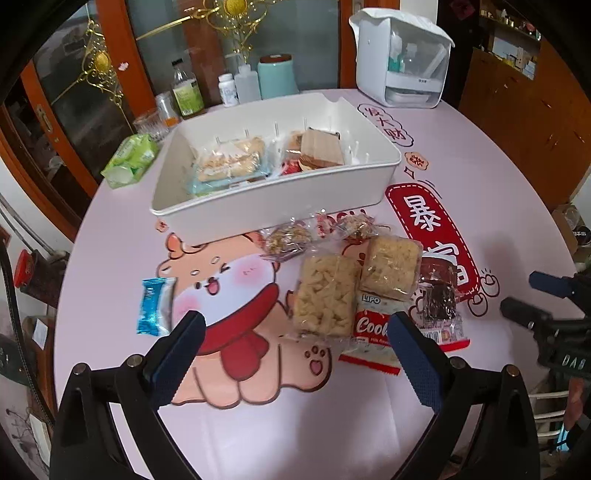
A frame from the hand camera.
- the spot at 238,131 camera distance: 38.5 centimeters
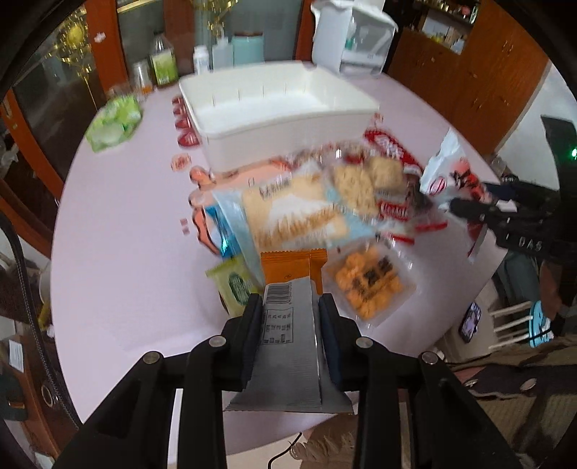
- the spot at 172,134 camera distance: 35.0 centimeters
